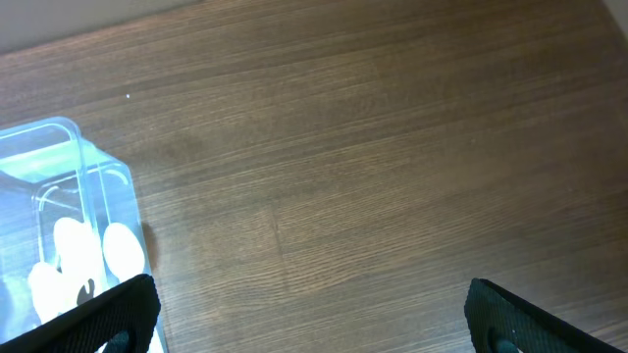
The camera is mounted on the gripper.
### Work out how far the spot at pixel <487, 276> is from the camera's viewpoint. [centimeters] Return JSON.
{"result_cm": 33.1}

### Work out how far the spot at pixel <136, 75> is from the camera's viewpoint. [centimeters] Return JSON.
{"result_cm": 38.9}

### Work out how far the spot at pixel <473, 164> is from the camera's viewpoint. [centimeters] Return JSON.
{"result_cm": 36.0}

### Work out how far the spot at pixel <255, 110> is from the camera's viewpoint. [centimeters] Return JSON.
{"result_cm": 37.7}

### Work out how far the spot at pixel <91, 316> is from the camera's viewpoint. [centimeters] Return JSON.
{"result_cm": 6.8}

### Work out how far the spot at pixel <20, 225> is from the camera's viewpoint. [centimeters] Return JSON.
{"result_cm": 34.6}

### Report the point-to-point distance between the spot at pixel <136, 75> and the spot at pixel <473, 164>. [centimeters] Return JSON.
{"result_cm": 41.5}

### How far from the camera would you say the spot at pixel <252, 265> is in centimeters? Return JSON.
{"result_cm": 33.6}

